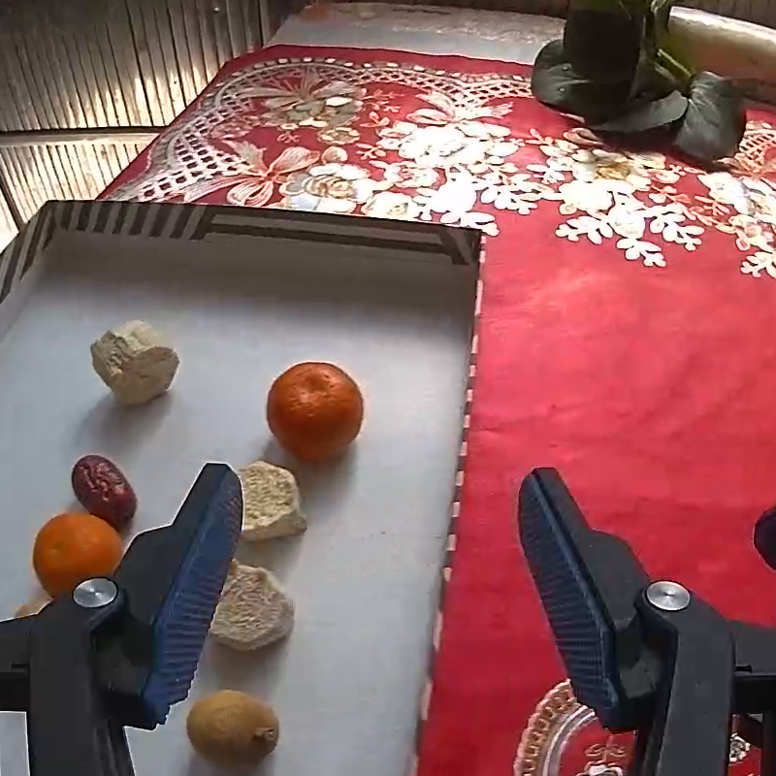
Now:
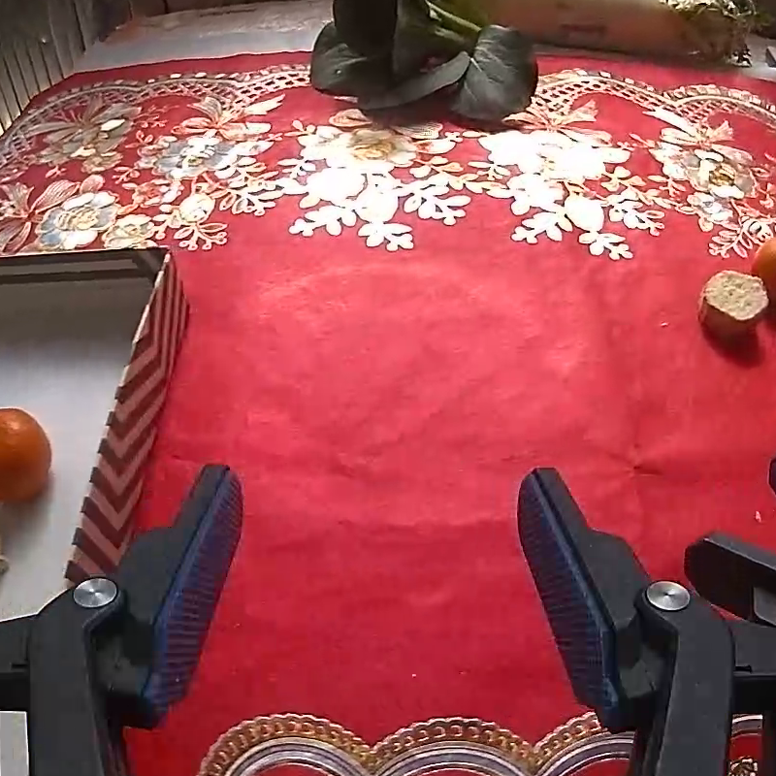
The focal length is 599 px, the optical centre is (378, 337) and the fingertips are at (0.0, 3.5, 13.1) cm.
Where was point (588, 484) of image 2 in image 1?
out of view
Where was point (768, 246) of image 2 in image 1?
out of view
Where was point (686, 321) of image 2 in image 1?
out of view
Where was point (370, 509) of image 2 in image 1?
[663, 489]
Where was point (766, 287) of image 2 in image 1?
out of view
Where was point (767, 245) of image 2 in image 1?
out of view
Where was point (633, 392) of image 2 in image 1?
out of view
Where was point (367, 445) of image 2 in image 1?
[655, 434]
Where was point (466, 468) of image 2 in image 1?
[732, 461]
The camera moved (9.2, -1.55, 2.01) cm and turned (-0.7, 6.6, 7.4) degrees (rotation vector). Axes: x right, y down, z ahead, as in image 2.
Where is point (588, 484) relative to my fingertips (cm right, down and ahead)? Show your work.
In image 1: out of view, so can't triangulate
Depth ≈ 19.4 cm
Right of the camera ≈ 7.3 cm
Down from the camera ≈ 5.1 cm
From the fingertips = (right, down, depth) − fingertips = (7.3, 5.1, 19.4) − (0.0, 3.5, 13.1) = (7.3, 1.6, 6.3) cm
Is that point where the fingertips would close? no
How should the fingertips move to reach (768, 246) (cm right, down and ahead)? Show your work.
In image 1: out of view, so can't triangulate
Depth ≈ 24.1 cm
Right of the camera ≈ 18.8 cm
Down from the camera ≈ -4.4 cm
From the fingertips = (right, down, depth) − fingertips = (18.8, -4.4, 24.1) − (0.0, 3.5, 13.1) = (18.8, -7.9, 11.0) cm
Is that point where the fingertips would close? no
